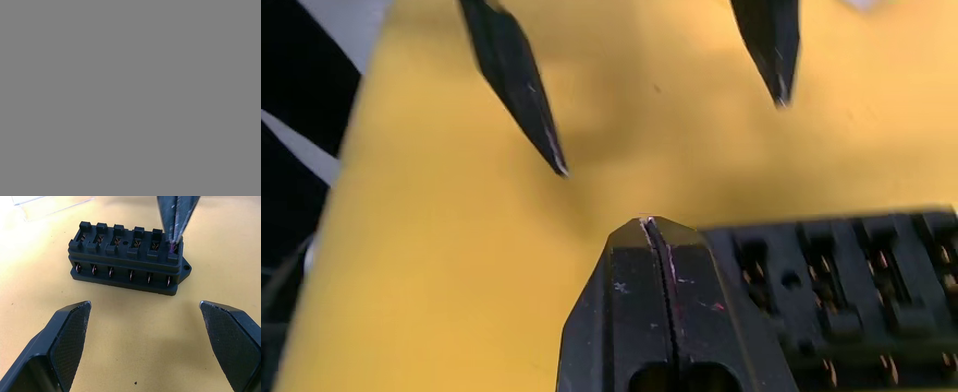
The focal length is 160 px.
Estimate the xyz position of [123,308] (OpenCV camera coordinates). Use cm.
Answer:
(-0.5, 1.2, 12.6)

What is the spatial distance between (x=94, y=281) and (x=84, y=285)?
1.0 centimetres

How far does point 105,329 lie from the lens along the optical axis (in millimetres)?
117

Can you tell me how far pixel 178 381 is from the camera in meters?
0.096

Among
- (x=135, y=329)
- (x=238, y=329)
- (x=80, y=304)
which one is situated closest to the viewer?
(x=238, y=329)

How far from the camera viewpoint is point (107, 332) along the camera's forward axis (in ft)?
0.377

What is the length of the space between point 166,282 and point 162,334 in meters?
0.039

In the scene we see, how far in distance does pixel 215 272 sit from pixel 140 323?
0.079 metres

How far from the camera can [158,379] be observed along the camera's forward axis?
0.321 ft

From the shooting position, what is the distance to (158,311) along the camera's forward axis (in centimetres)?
12.2

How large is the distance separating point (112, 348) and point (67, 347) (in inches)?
1.82

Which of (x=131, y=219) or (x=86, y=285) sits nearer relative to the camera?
(x=86, y=285)

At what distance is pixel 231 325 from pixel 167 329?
4.8 centimetres

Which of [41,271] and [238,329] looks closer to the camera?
[238,329]

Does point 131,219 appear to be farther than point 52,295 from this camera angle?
Yes

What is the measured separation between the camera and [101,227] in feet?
0.410

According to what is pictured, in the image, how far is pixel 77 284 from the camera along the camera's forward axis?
0.141 meters

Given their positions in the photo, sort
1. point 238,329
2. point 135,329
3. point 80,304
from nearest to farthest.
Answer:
point 238,329
point 80,304
point 135,329

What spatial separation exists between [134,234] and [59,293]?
0.260 ft

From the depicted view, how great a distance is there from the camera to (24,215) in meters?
0.195

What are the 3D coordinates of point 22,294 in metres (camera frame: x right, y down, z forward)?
(-0.093, 0.001, 0.136)

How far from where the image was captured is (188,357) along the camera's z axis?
0.101 metres

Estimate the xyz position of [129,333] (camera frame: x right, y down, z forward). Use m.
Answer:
(-0.001, 0.029, 0.114)
